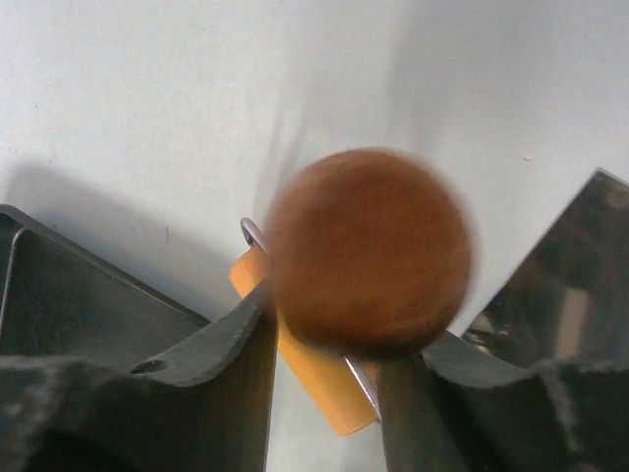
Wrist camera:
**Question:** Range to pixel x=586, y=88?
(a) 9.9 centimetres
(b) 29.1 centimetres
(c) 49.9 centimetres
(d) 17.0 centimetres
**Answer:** (d) 17.0 centimetres

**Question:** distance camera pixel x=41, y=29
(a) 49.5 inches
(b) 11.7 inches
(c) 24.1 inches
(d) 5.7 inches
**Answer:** (b) 11.7 inches

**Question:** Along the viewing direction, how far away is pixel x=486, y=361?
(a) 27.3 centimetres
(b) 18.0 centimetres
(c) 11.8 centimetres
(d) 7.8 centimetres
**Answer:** (d) 7.8 centimetres

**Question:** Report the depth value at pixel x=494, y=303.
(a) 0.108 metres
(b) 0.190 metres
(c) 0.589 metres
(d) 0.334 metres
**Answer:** (b) 0.190 metres

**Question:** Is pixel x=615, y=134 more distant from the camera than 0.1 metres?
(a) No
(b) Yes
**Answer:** (b) Yes

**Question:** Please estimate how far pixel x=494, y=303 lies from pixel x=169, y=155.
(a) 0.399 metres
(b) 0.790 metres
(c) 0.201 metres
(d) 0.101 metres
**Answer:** (c) 0.201 metres

